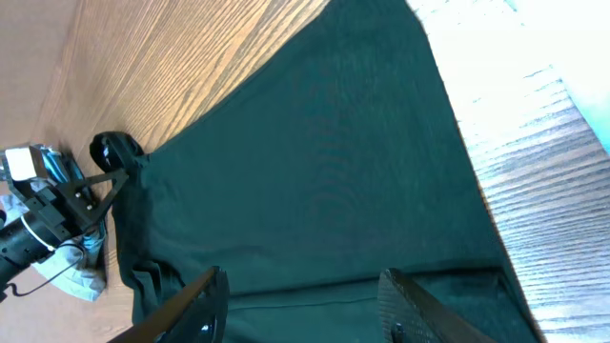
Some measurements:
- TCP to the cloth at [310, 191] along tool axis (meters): 0.176
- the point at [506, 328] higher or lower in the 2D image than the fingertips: lower
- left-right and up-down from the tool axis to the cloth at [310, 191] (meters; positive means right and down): (0.006, 0.062)
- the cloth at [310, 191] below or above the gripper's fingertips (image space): above
